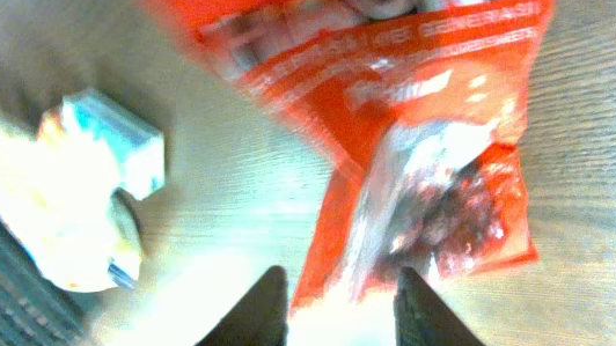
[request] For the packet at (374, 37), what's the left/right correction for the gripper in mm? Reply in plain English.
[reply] Should be 11 millimetres right.
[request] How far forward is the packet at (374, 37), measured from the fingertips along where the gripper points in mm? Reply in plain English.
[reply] Still 51 millimetres.
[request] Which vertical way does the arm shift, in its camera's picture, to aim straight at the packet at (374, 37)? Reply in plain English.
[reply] Up, as the camera sees it.
